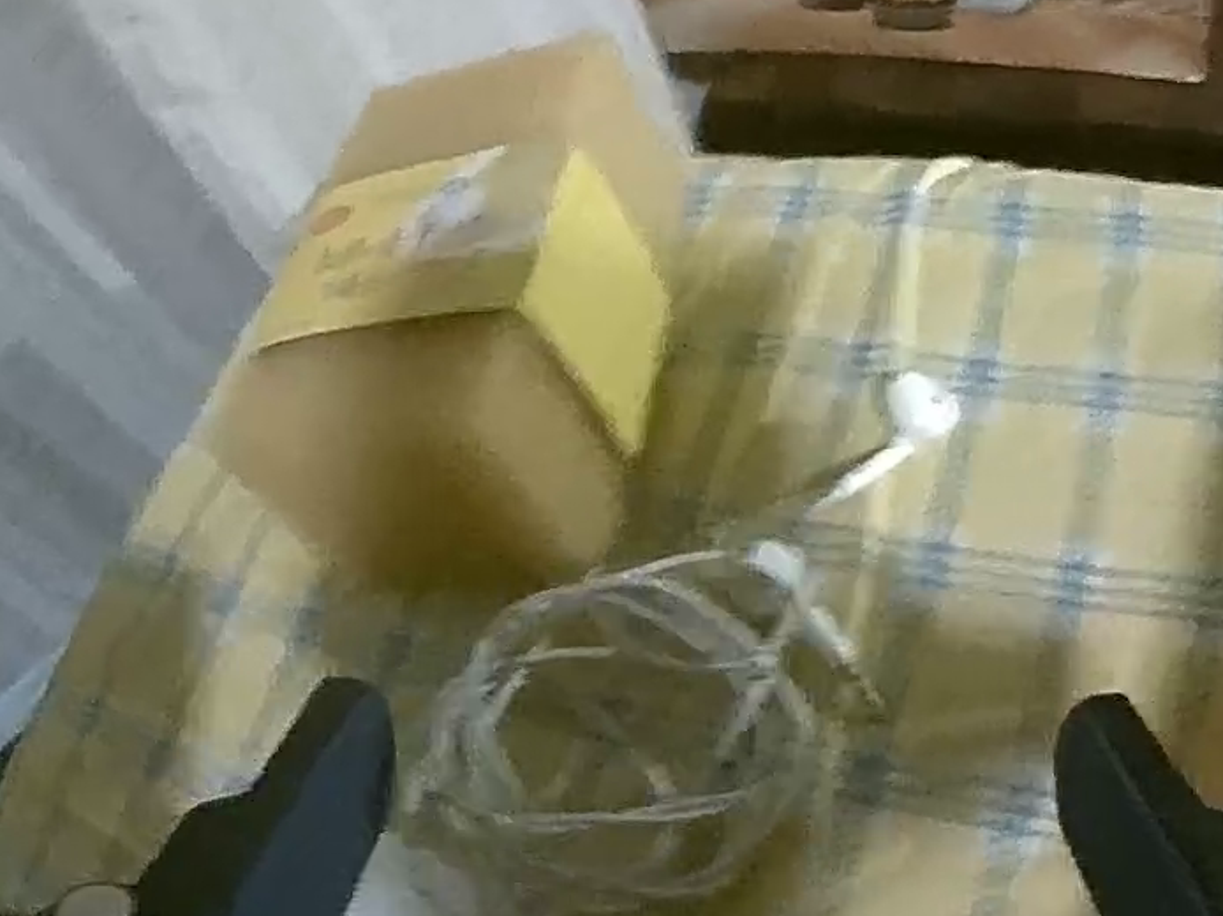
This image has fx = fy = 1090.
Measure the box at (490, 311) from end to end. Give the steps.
Physical size ≈ 13.8 cm
Edges: (356, 578), (620, 56)
Size in the image = √((620 - 356)² + (578 - 56)²) = 585 px
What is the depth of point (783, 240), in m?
0.276
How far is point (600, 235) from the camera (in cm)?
23.4
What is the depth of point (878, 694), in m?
0.204
